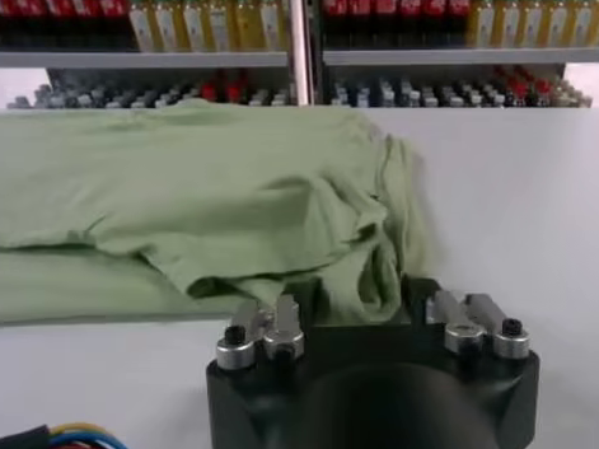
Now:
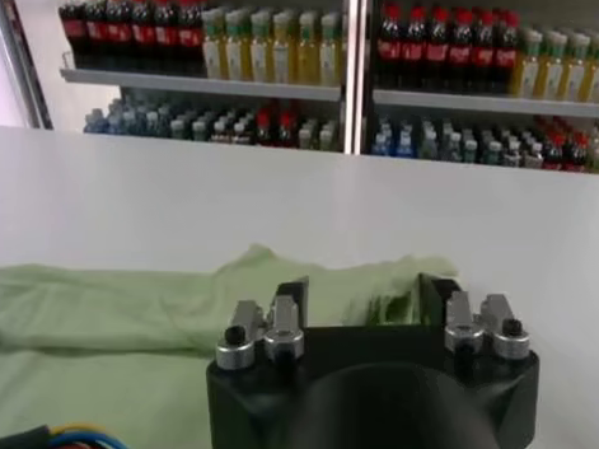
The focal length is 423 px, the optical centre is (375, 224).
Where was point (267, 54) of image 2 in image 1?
[203, 19]
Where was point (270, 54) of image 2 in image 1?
[206, 19]
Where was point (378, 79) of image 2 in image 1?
[327, 39]
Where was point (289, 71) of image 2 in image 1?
[230, 38]
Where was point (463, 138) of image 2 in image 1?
[423, 95]
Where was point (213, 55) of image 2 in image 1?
[142, 25]
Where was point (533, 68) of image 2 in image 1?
[489, 14]
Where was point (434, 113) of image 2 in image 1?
[390, 72]
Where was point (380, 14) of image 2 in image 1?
out of view
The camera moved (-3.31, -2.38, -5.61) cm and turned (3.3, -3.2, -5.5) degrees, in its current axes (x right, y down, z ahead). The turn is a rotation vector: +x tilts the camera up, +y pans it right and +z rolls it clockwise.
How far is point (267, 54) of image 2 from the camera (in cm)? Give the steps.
Match in image 1: (203, 19)
Lens distortion: small
Without the rotation = (203, 19) rotated by (-3.3, 3.2, 5.5) degrees = (252, 38)
Disparity in y = 38 - 54 = -16 px
Pixels from centre = 38 - 224 = -186 px
Depth = (focal length · move down - pixels from centre · move ahead) / disparity = (423 · (-2.38) - (-186) · (-5.61)) / (-16) = (-1006.74 - 1043.46) / (-16) = -2050.2 / (-16) = 128.1 cm
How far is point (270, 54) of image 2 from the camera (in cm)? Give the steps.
Match in image 1: (206, 19)
Lens distortion: small
Without the rotation = (206, 19) rotated by (-3.3, 3.2, 5.5) degrees = (255, 38)
Disparity in y = 38 - 54 = -16 px
Pixels from centre = 38 - 224 = -186 px
Depth = (focal length · move down - pixels from centre · move ahead) / disparity = (423 · (-2.38) - (-186) · (-5.61)) / (-16) = (-1006.74 - 1043.46) / (-16) = -2050.2 / (-16) = 128.1 cm
